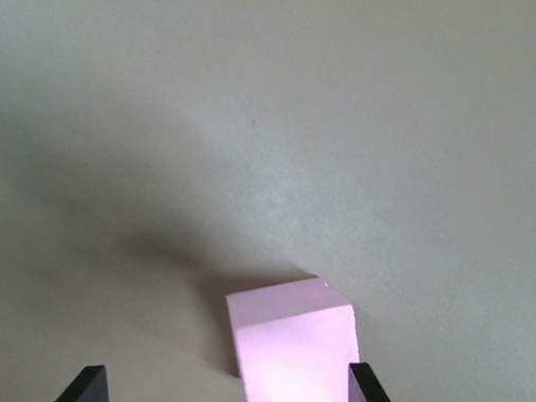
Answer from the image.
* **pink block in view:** Yes
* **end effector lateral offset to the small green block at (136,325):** No small green block in this image
